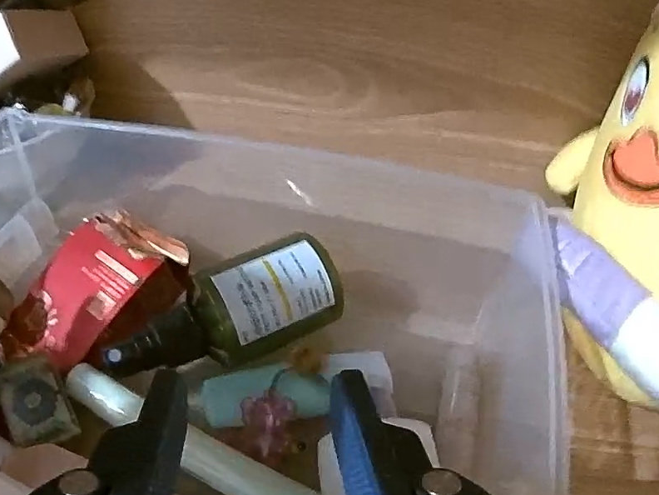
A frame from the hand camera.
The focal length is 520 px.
In reality, the dark green bottle is 0.04 meters wide.
At its longest, the dark green bottle measures roughly 0.10 meters.
Along the camera's viewing axis, the dark green bottle is 0.19 meters out.
